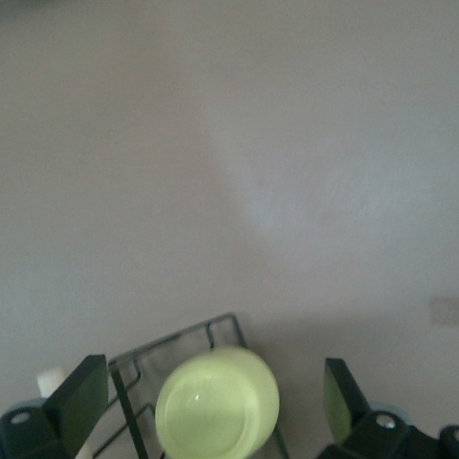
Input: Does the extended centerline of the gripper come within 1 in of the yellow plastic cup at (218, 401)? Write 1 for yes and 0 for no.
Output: 0
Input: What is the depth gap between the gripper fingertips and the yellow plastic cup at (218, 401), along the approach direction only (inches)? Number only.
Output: 1.9
